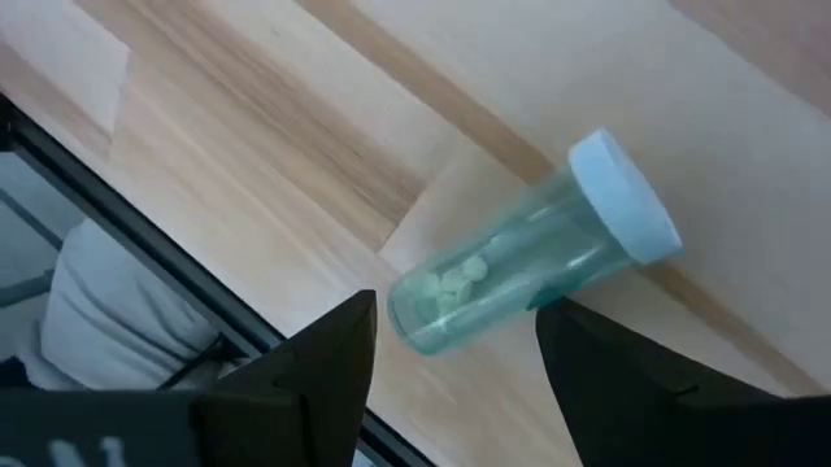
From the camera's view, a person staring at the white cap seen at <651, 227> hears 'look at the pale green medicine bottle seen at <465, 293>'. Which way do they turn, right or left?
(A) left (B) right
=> A
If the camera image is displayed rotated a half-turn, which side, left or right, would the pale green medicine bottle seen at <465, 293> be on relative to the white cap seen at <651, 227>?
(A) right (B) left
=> A
